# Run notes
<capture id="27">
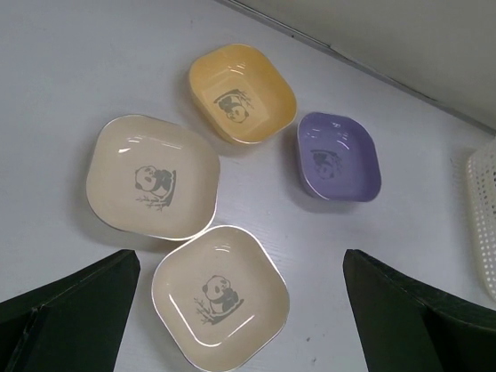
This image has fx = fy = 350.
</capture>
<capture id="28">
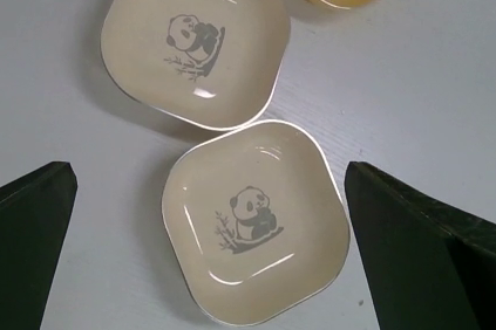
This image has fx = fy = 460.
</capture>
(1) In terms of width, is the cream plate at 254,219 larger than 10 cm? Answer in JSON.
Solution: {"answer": true}
